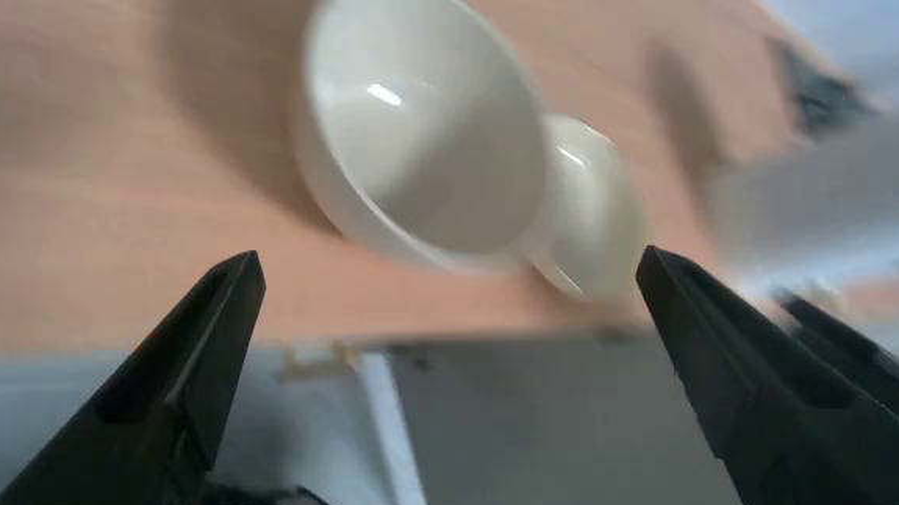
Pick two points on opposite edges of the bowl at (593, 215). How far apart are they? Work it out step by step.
Physical span ≈ 13.3 cm
Endpoints: (586, 299), (601, 134)
Span in pixels = √((601 - 586)² + (299 - 134)²) = 166 px
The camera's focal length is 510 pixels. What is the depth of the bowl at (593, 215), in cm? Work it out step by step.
Depth = focal length · physical span / span in pixels = 510 · 13.3 / 166 = 40.9 cm
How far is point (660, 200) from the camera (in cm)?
52.8
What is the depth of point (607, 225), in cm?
42.3
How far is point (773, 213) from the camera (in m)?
0.490
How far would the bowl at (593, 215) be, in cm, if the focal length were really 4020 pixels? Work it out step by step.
Depth = focal length · physical span / span in pixels = 4020 · 13.3 / 166 = 322.1 cm
